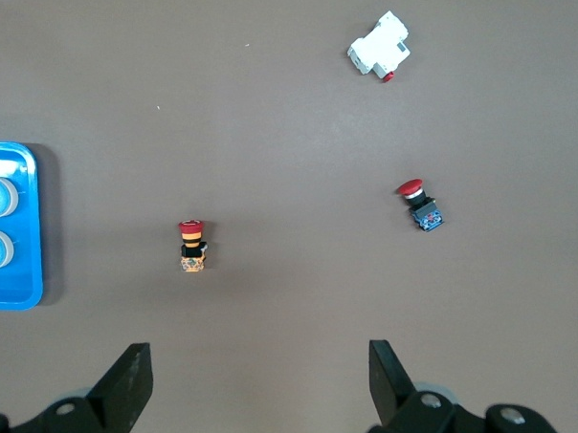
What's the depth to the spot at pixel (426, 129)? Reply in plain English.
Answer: It's roughly 57.7 cm from the lens.
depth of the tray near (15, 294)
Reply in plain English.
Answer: Close to 59.8 cm.
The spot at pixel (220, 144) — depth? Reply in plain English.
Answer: Around 57.7 cm.
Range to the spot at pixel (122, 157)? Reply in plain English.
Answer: It's roughly 57.9 cm from the lens.
